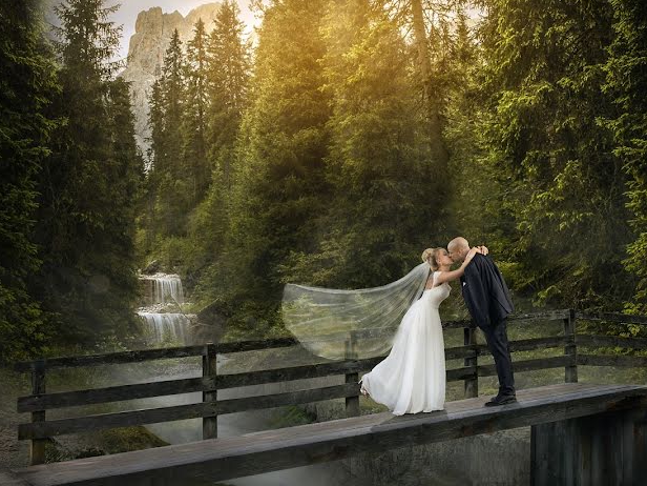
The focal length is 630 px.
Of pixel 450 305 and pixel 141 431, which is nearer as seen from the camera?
pixel 141 431

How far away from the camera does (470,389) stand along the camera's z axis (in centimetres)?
943

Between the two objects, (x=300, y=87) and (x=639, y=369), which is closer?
(x=639, y=369)

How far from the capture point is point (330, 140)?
77.9 ft

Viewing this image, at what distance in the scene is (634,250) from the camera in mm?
12131

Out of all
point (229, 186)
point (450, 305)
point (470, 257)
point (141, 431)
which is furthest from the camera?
point (229, 186)

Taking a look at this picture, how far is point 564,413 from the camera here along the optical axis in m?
7.46

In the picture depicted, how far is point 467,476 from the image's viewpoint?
9977 mm

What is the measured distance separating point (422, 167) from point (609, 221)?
7.47 m

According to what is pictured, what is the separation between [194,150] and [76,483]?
5241 centimetres

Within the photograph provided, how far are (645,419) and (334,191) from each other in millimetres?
16398

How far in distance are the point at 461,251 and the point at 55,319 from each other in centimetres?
1374

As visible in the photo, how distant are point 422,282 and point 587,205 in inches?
322

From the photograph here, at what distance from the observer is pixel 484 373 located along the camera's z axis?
9557 mm

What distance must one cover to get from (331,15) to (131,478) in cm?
2086

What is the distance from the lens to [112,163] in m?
21.1

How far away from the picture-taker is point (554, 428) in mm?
8412

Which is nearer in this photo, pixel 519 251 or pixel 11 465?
pixel 11 465

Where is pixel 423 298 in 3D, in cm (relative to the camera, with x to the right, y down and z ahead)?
(113, 62, 712)

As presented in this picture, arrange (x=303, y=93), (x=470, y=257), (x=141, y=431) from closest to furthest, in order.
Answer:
(x=470, y=257) → (x=141, y=431) → (x=303, y=93)

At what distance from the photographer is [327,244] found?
20.9 meters

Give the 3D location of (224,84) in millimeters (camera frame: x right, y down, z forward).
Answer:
(-7658, -12201, 49064)

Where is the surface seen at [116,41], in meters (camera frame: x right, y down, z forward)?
(-7.66, -7.42, 23.53)
